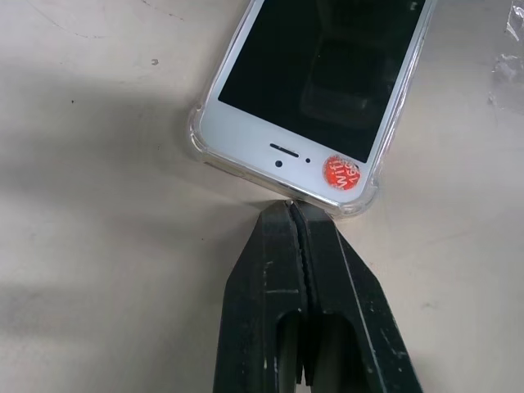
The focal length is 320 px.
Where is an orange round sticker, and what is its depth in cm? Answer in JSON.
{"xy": [341, 172], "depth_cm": 10.1}
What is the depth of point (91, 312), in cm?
9.0
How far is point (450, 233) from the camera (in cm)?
10.6
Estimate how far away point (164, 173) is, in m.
0.10
